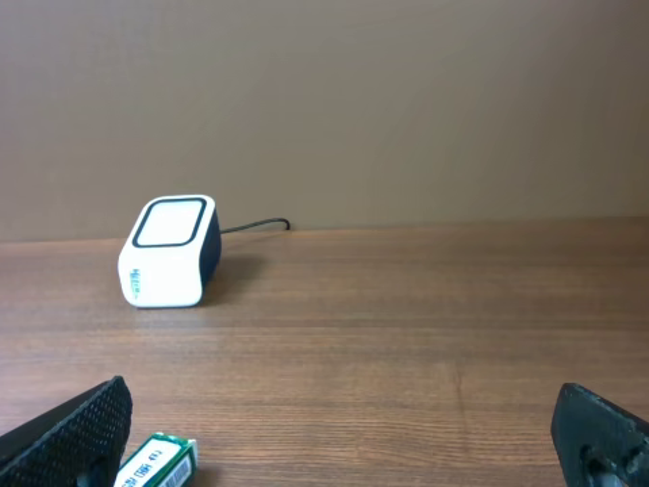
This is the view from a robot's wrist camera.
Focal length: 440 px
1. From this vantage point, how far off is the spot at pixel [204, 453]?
30.8 cm
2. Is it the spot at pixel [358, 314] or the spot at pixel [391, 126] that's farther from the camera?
the spot at pixel [391, 126]
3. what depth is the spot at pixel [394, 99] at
54.6 cm
